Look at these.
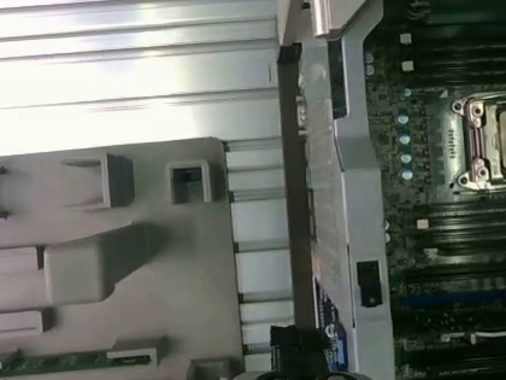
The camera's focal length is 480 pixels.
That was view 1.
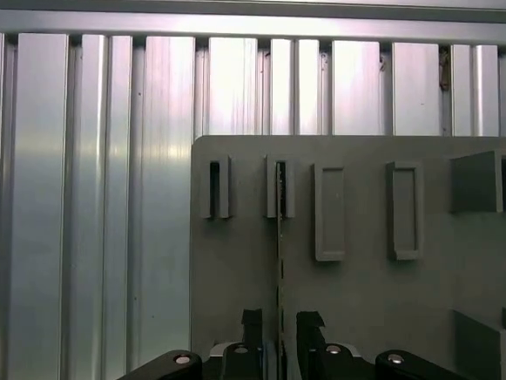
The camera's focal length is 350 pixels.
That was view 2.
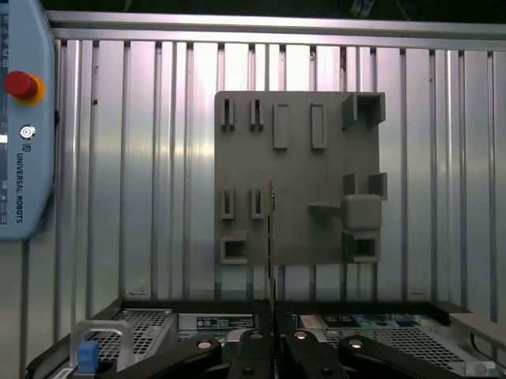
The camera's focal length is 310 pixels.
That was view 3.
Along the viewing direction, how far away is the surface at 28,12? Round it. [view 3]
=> ~36 centimetres
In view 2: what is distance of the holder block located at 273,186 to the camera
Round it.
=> ~20 centimetres
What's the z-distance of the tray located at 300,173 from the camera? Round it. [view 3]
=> ~39 centimetres
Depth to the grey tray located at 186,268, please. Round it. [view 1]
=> ~37 centimetres
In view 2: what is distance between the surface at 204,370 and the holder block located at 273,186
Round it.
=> ~11 centimetres
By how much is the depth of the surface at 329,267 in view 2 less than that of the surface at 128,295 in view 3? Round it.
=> 18 centimetres
